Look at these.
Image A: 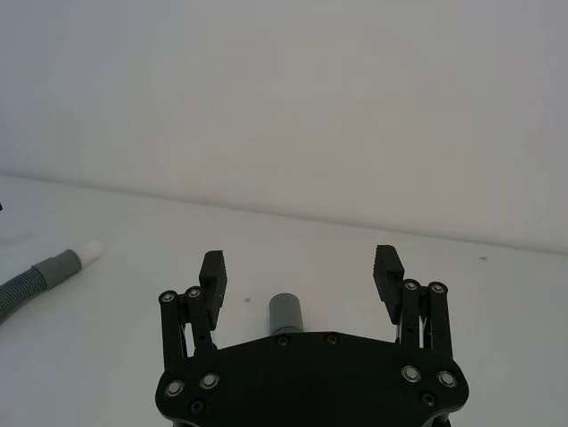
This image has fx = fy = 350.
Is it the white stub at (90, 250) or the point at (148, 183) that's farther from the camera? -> point at (148, 183)
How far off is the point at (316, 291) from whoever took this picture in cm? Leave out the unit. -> 33.4
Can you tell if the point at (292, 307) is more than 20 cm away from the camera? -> Yes.
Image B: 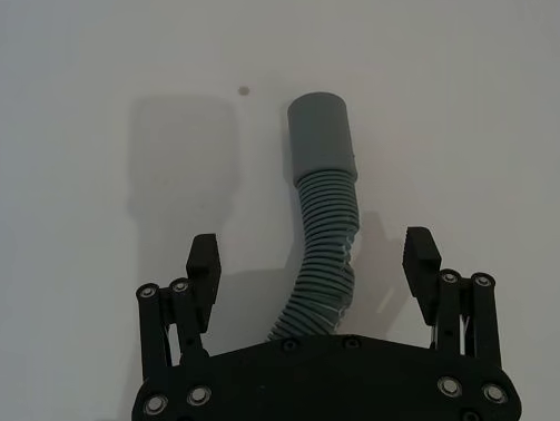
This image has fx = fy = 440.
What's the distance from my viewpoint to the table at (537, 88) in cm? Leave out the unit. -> 21.3
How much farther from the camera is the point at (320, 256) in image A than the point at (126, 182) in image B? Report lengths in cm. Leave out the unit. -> 20.8
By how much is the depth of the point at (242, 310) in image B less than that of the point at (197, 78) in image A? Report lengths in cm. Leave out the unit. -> 25.7
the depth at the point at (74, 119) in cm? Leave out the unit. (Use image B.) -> 19.3
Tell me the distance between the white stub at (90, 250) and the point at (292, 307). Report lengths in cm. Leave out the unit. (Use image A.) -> 23.3
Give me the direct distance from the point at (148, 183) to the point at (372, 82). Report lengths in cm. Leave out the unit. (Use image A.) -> 35.6
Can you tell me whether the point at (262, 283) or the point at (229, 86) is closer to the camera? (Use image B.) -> point at (262, 283)
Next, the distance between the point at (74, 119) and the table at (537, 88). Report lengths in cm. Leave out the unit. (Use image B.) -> 22.3
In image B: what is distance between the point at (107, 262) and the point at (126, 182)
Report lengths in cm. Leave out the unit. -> 3.4
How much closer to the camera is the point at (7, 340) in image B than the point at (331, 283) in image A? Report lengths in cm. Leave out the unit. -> 19.1
